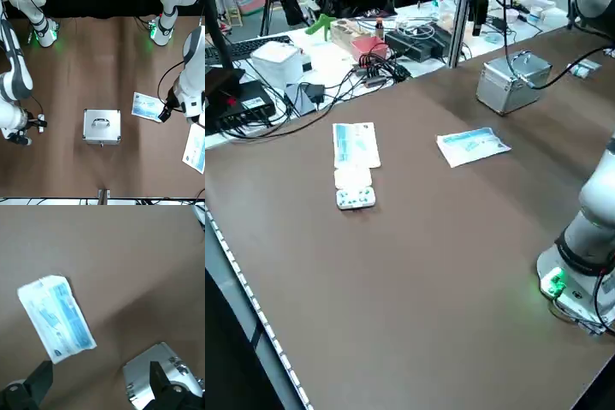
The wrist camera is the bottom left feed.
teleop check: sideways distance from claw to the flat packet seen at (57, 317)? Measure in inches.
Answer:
left 5.9
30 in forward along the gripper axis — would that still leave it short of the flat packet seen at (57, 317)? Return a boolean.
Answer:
false
